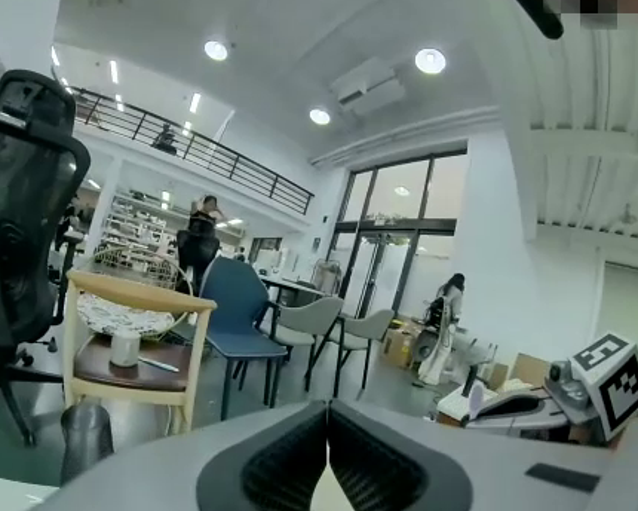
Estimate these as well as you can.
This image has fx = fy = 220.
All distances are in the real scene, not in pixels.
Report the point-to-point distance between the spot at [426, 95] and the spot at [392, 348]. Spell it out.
Seventeen feet.
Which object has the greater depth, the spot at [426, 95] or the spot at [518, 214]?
The spot at [426, 95].
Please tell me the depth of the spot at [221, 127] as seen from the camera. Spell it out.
Nineteen feet.
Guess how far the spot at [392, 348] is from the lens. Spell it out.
Ten feet.
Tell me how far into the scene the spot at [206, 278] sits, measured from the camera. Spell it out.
Four feet.
